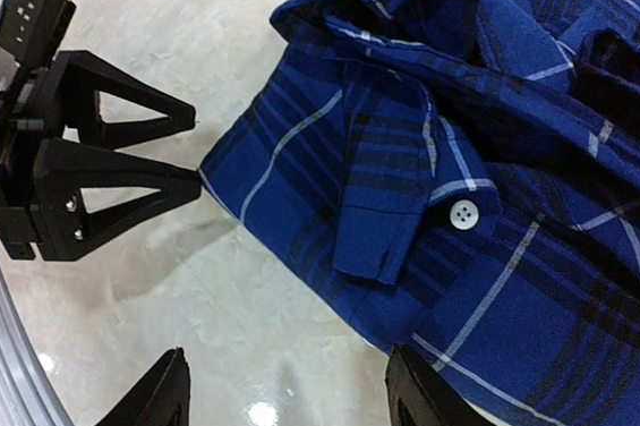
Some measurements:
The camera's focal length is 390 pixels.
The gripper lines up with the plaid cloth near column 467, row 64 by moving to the right.
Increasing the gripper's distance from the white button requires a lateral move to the left.
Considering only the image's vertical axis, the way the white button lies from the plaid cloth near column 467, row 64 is down.
